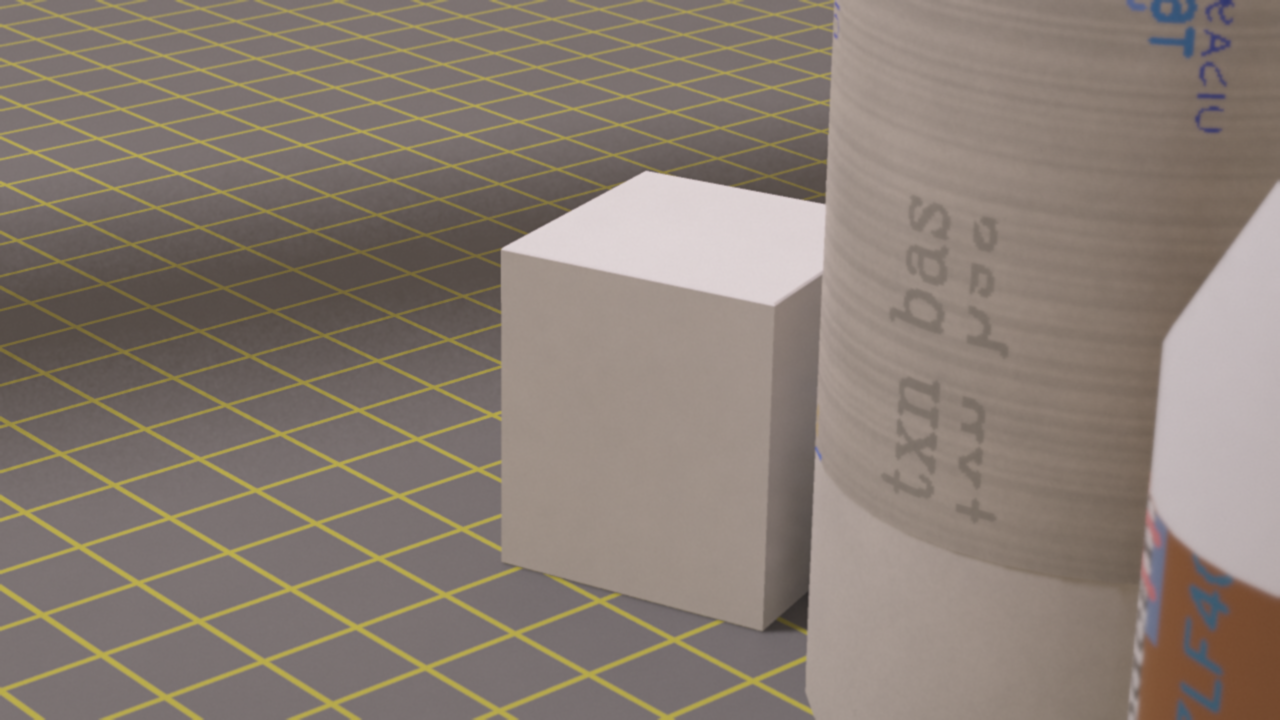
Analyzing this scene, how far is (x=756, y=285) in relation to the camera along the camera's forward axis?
0.427 meters

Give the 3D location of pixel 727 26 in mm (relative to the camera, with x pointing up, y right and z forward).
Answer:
(94, 25, 783)

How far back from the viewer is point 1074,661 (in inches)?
14.70

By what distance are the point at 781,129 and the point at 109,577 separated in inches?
11.14

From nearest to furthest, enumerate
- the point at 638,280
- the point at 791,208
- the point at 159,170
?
the point at 638,280
the point at 791,208
the point at 159,170

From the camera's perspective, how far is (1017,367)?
1.187 ft

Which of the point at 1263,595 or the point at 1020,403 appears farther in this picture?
the point at 1020,403

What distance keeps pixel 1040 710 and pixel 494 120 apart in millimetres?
347

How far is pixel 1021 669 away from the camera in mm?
376

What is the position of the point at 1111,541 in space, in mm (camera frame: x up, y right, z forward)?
(-24, 62, 366)

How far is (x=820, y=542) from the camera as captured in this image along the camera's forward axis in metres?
0.405

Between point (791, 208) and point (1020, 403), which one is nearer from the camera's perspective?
point (1020, 403)

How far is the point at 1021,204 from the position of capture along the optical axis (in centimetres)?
35.4

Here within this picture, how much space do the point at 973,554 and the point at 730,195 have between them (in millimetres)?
111

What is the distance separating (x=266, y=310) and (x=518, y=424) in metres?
0.133

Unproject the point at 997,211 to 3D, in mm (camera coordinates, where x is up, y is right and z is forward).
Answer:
(19, 46, 356)

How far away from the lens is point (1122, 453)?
361 mm

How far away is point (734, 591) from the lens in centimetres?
44.0

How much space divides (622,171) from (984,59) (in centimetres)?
31.2

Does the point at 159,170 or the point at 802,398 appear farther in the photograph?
the point at 159,170

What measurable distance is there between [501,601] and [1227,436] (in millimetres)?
205

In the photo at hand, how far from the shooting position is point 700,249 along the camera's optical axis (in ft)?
1.449

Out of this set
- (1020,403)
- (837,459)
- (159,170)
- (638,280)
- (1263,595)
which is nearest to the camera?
(1263,595)
